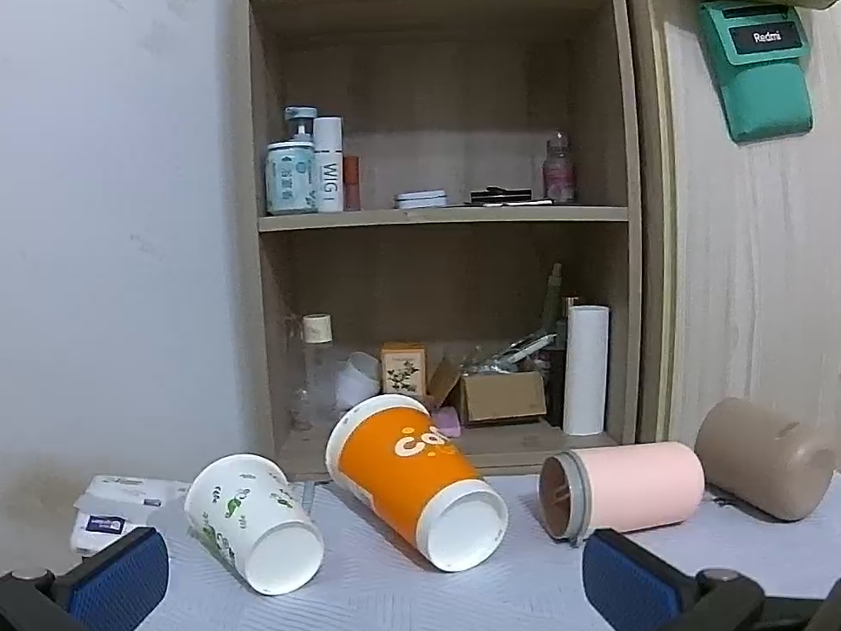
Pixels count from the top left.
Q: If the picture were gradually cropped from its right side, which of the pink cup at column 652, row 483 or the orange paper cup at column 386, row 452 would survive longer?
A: the orange paper cup
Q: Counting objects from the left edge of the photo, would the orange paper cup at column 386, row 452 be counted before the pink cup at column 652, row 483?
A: yes
